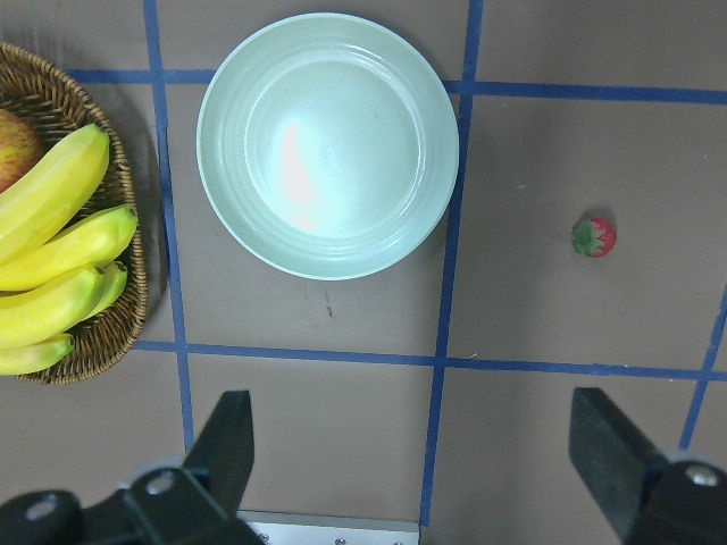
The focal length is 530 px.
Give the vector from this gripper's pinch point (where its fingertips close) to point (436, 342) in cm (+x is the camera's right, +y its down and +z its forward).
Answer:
(4.6, 2.5, 31.5)

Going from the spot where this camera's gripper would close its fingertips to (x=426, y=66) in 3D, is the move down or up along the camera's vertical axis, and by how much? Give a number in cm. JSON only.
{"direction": "up", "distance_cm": 18.2}

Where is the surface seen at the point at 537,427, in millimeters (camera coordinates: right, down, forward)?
(156, 148, 501)

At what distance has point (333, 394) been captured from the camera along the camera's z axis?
0.498 meters

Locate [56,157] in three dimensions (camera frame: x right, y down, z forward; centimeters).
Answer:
(-21.8, -7.8, 36.5)

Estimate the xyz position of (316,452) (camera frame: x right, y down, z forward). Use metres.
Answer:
(-0.055, 0.178, 0.521)

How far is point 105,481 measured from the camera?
54.6 cm

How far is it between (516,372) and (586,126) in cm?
21.9

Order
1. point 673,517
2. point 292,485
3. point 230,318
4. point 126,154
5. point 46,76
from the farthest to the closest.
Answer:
point 292,485
point 230,318
point 126,154
point 46,76
point 673,517

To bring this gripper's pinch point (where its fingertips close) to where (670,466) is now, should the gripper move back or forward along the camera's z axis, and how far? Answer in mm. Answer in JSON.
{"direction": "back", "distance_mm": 56}

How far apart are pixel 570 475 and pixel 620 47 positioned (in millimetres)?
387

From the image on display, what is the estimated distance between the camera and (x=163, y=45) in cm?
40.0

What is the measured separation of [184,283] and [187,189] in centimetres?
8.4

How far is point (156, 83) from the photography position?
409mm

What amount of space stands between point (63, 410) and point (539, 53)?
1.747 feet

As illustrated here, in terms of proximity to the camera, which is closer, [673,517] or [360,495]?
[673,517]

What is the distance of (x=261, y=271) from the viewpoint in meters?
0.458

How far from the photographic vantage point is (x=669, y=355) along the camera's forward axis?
1.542 ft

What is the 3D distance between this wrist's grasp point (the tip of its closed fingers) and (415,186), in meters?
0.278

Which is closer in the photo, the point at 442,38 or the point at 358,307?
the point at 442,38

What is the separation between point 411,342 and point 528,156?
0.186m

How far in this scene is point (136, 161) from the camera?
1.412 ft

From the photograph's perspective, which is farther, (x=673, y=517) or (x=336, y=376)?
(x=336, y=376)

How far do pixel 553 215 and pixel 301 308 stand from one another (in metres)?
0.227

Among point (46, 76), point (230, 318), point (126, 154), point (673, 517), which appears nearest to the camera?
point (673, 517)

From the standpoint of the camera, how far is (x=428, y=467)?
52.2 cm

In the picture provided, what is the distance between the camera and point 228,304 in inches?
18.52
